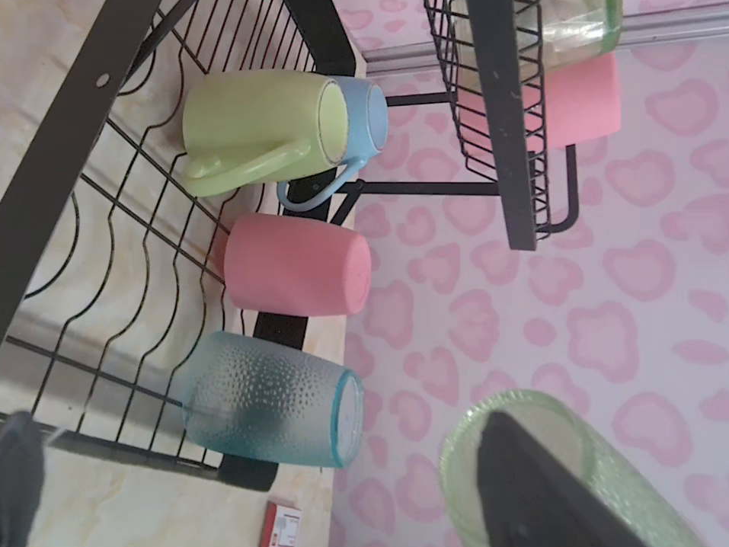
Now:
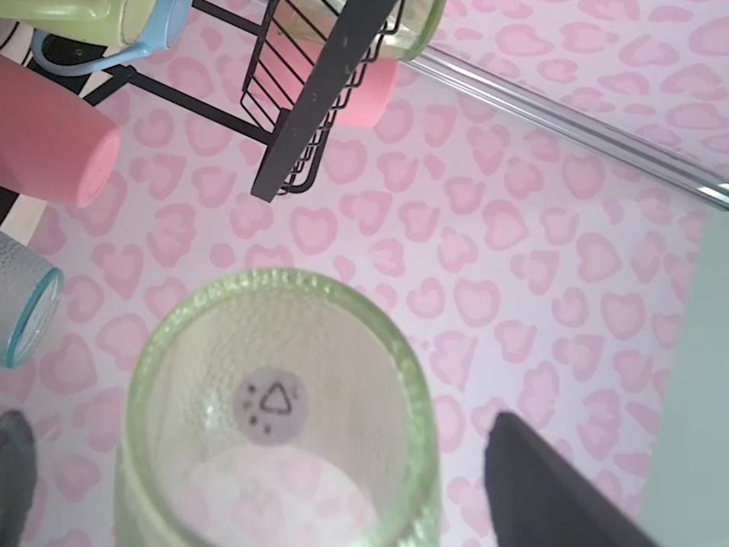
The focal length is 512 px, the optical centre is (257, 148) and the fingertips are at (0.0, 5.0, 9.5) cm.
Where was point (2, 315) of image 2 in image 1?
[321, 421]
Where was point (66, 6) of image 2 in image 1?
[280, 156]
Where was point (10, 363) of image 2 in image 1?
[338, 461]
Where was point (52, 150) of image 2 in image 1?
[315, 273]
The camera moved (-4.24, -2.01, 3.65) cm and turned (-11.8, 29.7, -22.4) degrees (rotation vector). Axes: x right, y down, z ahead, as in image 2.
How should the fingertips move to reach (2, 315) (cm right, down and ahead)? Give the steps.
Match in image 1: (321, 421)
Lens distortion: small, but non-square pixels can throw off triangulation
Estimated depth ≈ 28.2 cm
Right of the camera ≈ -14.0 cm
Down from the camera ≈ 8.6 cm
Offset = (right, down, depth) − fingertips = (-14.0, 8.6, 28.2) − (0.0, 5.0, 9.5) = (-14.0, 3.6, 18.7) cm
Between the fingers? no
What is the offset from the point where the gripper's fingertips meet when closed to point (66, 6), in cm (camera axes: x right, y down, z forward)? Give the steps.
Match in image 1: (280, 156)
Lens distortion: small
Corrected for the turn = (280, 156) rotated by (11.8, -29.7, 22.4) degrees = (16, -4)
Parallax in x = 16 − 66 = -50 px
Pixels from centre = 16 − 257 = -241 px
Depth = (focal length × move right − pixels from centre × move ahead) / parallax = (512 × (-4.24) − (-241) × 3.65) / (-50) = (-2170.88 − (-879.65)) / (-50) = -1291.23 / (-50) = 25.8 cm
Right of the camera ≈ -9.6 cm
Down from the camera ≈ -6.7 cm
Offset = (right, down, depth) − fingertips = (-9.6, -6.7, 25.8) − (0.0, 5.0, 9.5) = (-9.6, -11.7, 16.3) cm
Between the fingers? no
